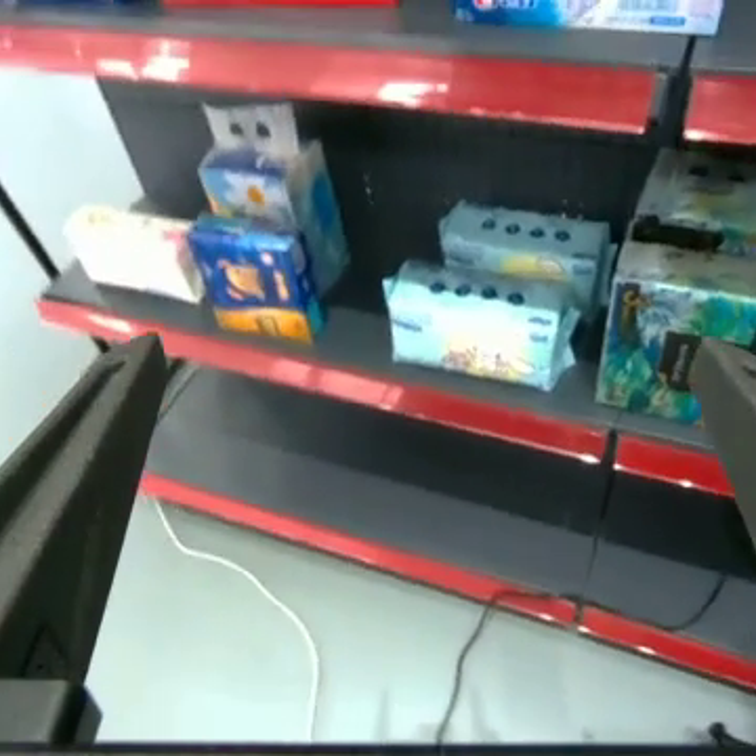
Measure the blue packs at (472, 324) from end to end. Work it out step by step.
Physical size ≈ 20.8 cm
Edges: (388, 308), (569, 343)
Apparent size = sqrt((569 - 388)^2 + (343 - 308)^2) = 184 px
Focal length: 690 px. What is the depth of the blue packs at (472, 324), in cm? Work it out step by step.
Distance from the camera = focal length * physical size / apparent size = 690 * 20.8 / 184 = 78.0 cm
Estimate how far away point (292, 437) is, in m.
1.261
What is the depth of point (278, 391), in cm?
133.9
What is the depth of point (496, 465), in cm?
116.8
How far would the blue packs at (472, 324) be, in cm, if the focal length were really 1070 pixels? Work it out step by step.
Distance from the camera = focal length * physical size / apparent size = 1070 * 20.8 / 184 = 121.0 cm
